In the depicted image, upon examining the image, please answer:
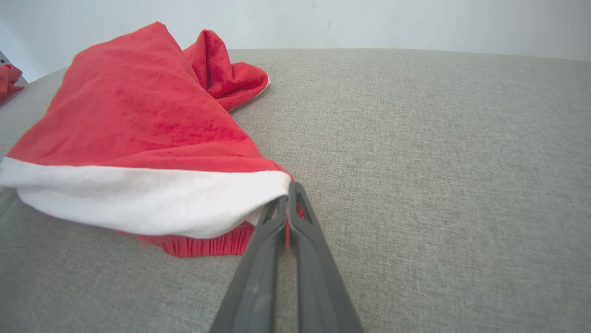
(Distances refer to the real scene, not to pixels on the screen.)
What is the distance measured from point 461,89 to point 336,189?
17.7 cm

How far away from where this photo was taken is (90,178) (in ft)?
0.36

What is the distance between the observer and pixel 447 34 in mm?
441

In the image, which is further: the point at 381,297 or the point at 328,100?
the point at 328,100

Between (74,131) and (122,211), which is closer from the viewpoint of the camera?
(122,211)

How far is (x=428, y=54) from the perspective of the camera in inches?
11.43

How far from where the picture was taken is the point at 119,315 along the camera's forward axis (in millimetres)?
118

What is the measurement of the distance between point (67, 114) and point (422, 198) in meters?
0.23

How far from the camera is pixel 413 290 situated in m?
0.11

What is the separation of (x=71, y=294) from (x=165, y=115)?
121 mm

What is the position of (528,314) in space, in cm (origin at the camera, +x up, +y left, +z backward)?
(-5.9, -10.5, -9.5)

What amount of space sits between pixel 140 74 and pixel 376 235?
0.589 ft

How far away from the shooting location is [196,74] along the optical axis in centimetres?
19.1

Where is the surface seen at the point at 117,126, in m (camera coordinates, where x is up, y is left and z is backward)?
(0.034, 0.106, -0.131)

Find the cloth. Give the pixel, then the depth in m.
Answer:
(138, 134), 0.133 m

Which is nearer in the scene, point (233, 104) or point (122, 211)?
point (122, 211)

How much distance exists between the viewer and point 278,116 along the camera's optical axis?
0.20m

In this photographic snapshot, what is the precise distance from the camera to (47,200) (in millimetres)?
113
